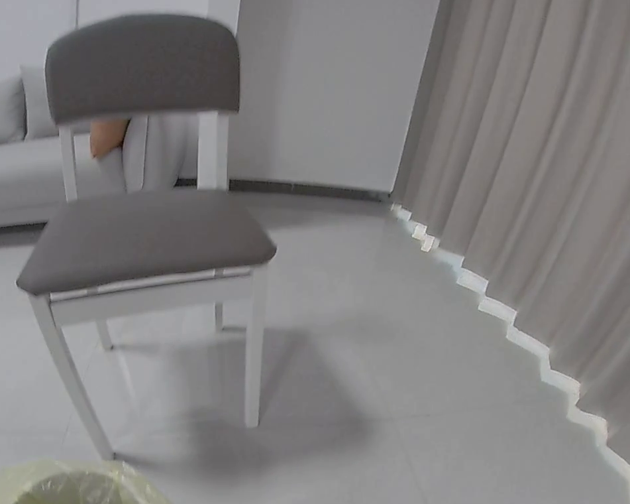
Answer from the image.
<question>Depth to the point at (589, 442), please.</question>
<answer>approx. 30.5 in</answer>
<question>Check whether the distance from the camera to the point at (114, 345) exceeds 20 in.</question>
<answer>yes</answer>
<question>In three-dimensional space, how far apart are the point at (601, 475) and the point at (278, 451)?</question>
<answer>approx. 36.7 in</answer>
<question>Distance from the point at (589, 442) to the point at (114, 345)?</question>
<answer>approx. 58.0 in</answer>
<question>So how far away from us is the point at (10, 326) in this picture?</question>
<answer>approx. 34.4 in</answer>
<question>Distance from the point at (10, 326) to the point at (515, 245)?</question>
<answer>approx. 73.7 in</answer>
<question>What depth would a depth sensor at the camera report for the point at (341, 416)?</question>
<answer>approx. 30.3 in</answer>
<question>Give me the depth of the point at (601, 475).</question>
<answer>approx. 26.1 in</answer>
